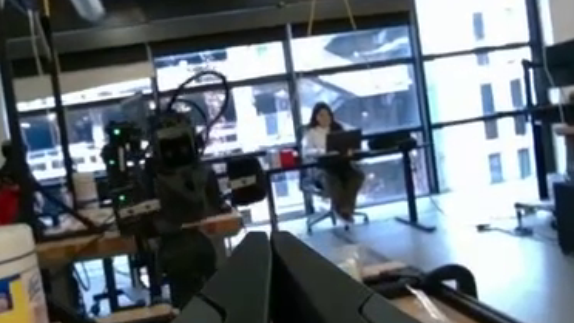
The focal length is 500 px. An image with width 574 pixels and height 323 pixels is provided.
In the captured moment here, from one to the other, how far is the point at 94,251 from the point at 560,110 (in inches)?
133.95

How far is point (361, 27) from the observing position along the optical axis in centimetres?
497.0

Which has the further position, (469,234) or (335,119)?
(335,119)

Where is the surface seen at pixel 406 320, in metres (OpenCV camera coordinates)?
(0.016, 0.021, 0.069)

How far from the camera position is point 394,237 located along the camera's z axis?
4.033m

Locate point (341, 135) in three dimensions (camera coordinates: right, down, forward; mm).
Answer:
(440, -218, 4288)

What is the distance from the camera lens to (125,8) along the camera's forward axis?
4.536m

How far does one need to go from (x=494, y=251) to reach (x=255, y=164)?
3.222 metres

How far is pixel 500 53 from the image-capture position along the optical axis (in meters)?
5.185

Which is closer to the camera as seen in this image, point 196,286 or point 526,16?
point 196,286

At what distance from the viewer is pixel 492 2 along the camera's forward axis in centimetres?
515.5

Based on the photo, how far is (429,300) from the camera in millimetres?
755

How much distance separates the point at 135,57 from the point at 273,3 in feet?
4.597

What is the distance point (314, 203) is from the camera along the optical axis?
4635mm

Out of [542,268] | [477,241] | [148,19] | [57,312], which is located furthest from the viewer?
[148,19]

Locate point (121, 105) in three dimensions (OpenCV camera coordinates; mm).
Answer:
(-1557, -519, 4544)

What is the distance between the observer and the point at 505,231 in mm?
3863

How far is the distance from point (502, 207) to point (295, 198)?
175.0 cm

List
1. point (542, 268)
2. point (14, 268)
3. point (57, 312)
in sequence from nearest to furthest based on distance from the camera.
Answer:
point (14, 268)
point (57, 312)
point (542, 268)

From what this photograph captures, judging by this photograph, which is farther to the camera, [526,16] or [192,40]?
[526,16]

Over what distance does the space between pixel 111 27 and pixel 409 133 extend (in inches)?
114.80

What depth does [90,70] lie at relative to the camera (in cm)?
449.9

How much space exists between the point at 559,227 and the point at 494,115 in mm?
2056
